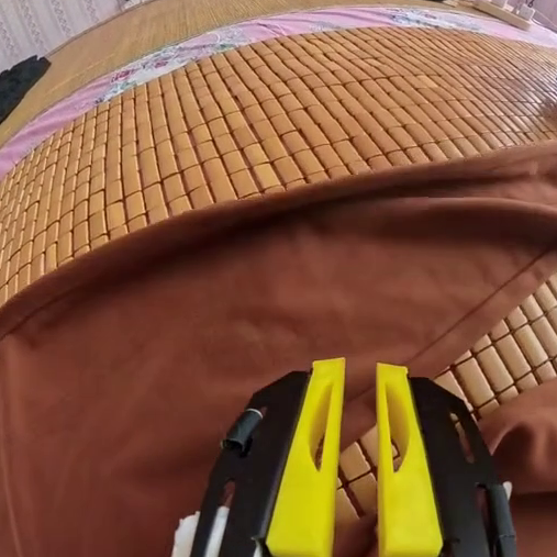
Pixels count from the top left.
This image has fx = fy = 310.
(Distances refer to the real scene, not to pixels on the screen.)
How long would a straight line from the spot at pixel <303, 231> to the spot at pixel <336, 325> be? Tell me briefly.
approx 10.0cm
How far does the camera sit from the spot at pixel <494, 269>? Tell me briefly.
Its depth is about 26.3cm.
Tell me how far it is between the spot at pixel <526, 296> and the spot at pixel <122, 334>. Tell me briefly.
Looks like 40.1cm.
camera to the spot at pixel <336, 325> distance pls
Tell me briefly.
Depth: 25.7cm.
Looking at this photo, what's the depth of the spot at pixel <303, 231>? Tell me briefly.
It's about 30.2cm away.
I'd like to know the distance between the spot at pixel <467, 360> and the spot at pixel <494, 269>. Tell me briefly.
It comes to 10.6cm.
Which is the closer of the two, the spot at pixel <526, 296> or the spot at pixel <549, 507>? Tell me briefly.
I'd say the spot at pixel <549, 507>.
